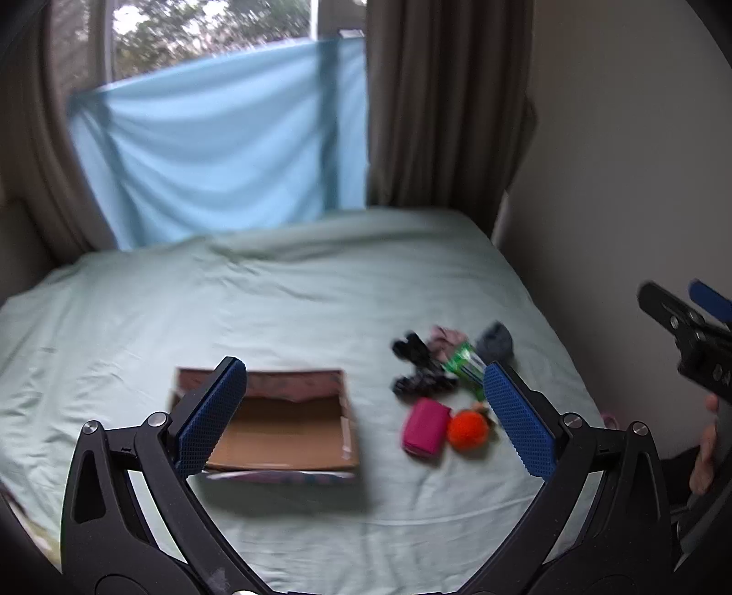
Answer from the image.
What's the camera's distance to the blue cloth at column 219, row 151?
83.7cm.
How far does the camera sit from the pink pouch at column 425, row 433?
46.4cm.
How much more distant from the viewpoint is the surface at column 310, row 324 than the open cardboard box at column 279, row 425?
24.0cm.
